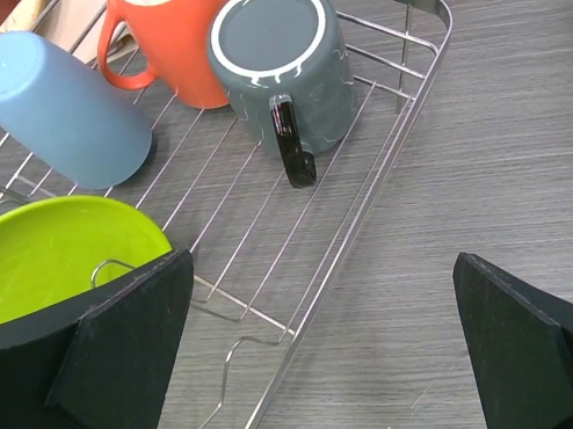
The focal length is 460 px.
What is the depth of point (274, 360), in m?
0.32
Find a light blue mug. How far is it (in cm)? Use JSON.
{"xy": [43, 95], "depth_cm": 26.7}
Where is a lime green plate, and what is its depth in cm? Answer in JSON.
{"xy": [35, 256], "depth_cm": 24.7}
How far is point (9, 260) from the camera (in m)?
0.24
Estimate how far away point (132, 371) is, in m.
0.10
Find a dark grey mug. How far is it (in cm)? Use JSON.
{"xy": [275, 48], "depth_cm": 26.5}
